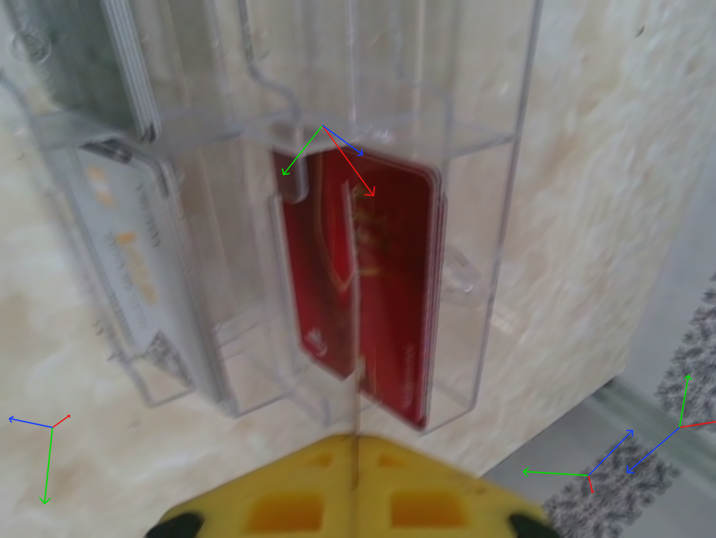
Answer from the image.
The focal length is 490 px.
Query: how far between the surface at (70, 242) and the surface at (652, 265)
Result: ~19.9in
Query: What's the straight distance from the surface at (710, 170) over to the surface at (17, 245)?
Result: ~21.2in
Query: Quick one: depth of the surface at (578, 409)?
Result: ~25.5in
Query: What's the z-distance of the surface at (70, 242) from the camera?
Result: ~6.4in
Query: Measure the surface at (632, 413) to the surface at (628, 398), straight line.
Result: ~0.7in
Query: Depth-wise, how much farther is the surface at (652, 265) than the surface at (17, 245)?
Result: ~13.0in
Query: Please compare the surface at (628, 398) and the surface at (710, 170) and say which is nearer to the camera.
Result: The surface at (710, 170)
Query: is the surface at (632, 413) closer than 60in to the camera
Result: Yes
